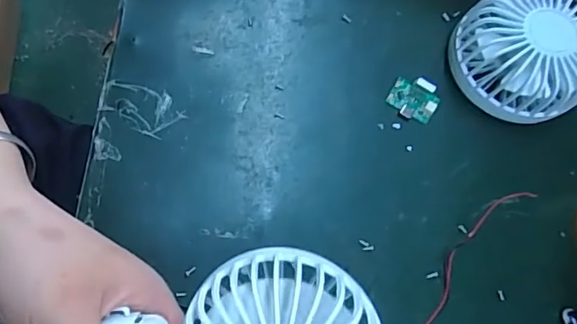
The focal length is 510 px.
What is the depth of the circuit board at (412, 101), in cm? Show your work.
Opposite edges: (385, 100), (440, 100)
Actual span ~ 3.6 cm
Span in the image = 440 - 385 = 55 px
Distance = focal length * actual span / span in the image = 510 * 3.6 / 55 = 33.4 cm
